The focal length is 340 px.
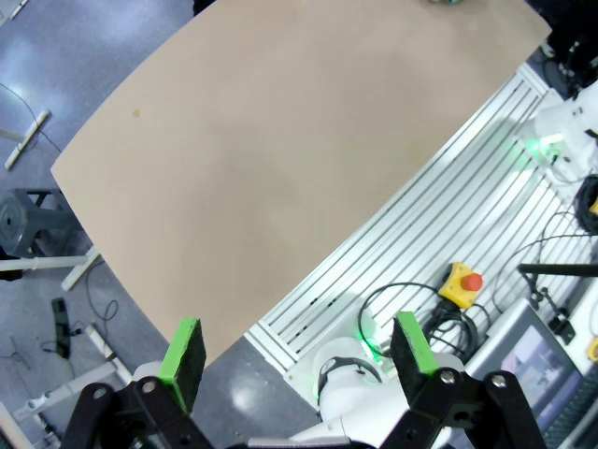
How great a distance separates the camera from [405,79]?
614 millimetres

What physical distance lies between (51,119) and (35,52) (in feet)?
2.388

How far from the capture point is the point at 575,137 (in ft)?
1.950

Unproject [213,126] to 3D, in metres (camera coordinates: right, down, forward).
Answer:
(-0.167, -0.205, 0.635)

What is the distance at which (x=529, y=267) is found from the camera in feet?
2.042

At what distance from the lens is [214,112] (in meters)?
0.636

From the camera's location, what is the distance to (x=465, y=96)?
1.981ft

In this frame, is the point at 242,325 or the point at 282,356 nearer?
the point at 242,325

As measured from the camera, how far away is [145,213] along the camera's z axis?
636 mm

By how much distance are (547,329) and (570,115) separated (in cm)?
51.2

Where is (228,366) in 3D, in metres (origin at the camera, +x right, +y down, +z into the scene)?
(-0.328, 0.637, 1.491)

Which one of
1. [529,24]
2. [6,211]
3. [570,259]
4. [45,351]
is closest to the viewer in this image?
[529,24]

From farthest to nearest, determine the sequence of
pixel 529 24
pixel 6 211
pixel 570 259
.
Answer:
pixel 6 211 > pixel 570 259 > pixel 529 24

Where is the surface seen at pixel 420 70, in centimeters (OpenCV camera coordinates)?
(25.0, -32.8, 61.3)

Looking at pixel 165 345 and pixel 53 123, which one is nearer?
pixel 165 345

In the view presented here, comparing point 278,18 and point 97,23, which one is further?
point 97,23

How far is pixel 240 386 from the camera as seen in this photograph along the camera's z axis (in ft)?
4.864

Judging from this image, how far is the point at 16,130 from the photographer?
1.670 m

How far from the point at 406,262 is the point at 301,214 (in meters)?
0.283

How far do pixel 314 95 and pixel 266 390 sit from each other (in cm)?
133.4

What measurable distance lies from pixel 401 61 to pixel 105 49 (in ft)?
6.227

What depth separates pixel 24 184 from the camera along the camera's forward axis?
164.0 centimetres

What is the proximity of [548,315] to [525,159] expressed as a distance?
407 millimetres
